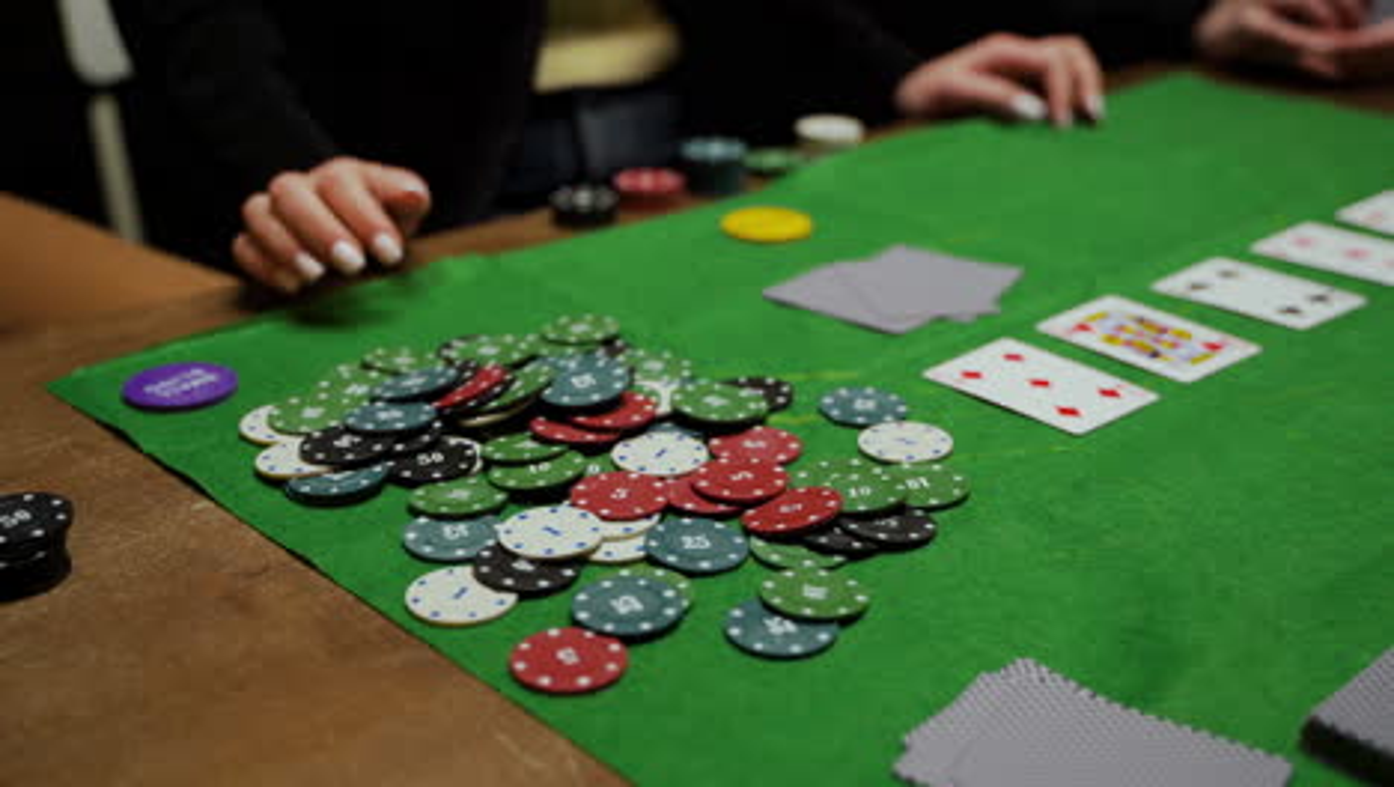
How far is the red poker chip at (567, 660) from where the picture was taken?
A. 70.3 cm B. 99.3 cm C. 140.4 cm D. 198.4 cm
A. 70.3 cm
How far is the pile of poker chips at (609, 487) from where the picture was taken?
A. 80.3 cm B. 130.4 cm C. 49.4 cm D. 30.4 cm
A. 80.3 cm
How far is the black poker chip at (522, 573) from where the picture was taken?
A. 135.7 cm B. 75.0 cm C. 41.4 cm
B. 75.0 cm
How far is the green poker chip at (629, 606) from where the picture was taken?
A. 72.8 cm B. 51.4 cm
A. 72.8 cm
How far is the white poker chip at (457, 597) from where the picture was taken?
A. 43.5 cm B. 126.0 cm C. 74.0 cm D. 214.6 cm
C. 74.0 cm
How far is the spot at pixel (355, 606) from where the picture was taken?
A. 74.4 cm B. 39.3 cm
A. 74.4 cm
